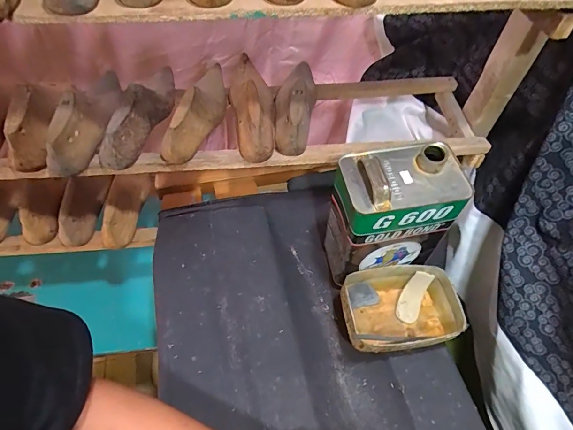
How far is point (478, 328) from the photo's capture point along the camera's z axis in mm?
922

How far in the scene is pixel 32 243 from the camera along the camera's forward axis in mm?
721

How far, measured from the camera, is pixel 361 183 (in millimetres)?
522

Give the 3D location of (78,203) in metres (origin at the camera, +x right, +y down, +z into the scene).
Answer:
(-0.418, -0.024, 0.753)

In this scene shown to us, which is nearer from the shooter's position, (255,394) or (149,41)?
(255,394)

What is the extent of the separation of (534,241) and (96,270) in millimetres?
986

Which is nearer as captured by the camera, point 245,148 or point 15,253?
point 245,148

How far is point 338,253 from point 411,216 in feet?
0.54

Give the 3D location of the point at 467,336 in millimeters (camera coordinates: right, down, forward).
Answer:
(475, 319, 984)

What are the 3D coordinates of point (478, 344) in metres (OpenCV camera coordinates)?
(0.472, 0.319, 0.920)

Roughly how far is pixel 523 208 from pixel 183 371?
0.61 m

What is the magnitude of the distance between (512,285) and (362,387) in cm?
32.1

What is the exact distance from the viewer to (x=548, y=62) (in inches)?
23.04

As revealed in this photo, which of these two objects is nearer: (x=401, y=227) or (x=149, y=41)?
(x=401, y=227)

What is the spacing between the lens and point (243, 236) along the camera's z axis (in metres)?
0.73

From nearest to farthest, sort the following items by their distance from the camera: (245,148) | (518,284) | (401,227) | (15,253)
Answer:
(401,227), (245,148), (518,284), (15,253)

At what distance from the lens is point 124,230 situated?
2.348 feet

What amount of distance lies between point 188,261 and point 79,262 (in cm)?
46.5

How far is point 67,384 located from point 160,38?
2.606ft

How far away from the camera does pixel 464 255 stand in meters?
0.85

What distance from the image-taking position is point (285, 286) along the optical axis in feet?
2.18

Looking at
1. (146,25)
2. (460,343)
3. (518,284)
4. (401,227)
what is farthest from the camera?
(460,343)

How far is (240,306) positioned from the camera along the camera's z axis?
646 millimetres
